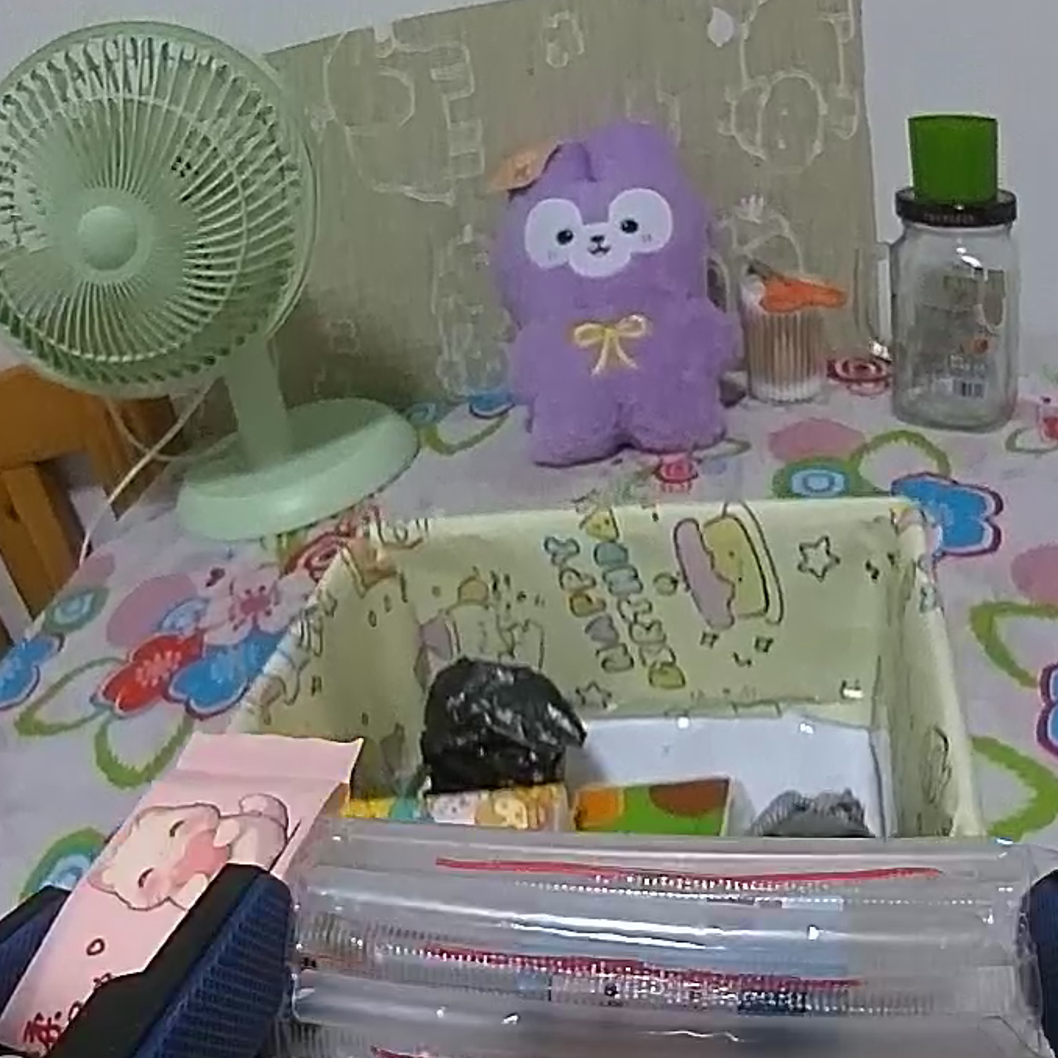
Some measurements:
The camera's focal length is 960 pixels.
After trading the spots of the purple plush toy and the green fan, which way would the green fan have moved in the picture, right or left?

right

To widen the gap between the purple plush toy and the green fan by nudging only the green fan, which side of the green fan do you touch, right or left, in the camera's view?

right

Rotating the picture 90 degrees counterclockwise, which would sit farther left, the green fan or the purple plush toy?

the green fan

